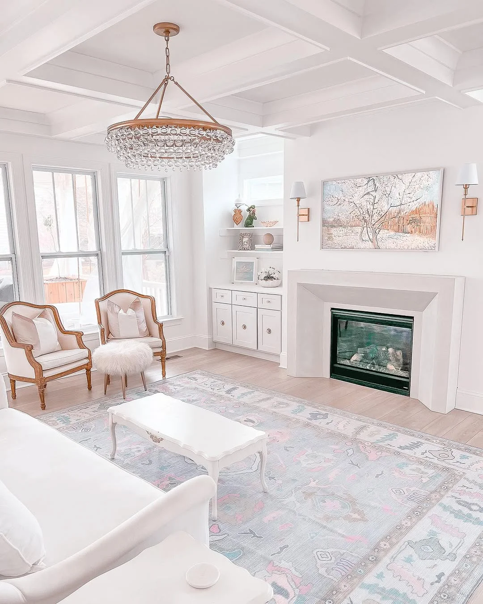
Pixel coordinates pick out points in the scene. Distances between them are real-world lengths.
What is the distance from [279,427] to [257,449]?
1053 millimetres

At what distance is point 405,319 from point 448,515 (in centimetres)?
218

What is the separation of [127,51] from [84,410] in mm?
2975

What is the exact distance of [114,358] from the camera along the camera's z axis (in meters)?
4.55

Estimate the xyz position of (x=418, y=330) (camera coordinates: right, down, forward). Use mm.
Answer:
(1681, 269, 4500)

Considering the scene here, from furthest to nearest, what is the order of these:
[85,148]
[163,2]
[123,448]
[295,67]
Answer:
[85,148] > [123,448] > [295,67] > [163,2]

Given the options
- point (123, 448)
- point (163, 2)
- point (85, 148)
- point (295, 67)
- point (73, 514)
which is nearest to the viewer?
point (73, 514)

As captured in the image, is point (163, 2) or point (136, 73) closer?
point (163, 2)

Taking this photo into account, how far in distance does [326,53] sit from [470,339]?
8.99 feet

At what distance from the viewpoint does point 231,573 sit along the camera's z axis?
1.36m

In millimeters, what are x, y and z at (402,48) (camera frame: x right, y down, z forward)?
(930, -1464, 2738)

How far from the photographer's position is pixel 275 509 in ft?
9.12

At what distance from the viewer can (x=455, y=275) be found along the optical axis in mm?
4199

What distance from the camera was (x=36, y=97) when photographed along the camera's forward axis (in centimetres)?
418

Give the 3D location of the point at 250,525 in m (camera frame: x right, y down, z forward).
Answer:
(0.05, 1.24, 2.64)

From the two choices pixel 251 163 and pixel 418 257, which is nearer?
pixel 418 257

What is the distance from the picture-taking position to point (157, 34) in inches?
113

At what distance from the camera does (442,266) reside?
429cm

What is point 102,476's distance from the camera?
227 centimetres

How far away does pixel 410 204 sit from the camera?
4391 mm

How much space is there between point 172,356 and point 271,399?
6.59 ft

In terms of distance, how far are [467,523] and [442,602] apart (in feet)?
2.19
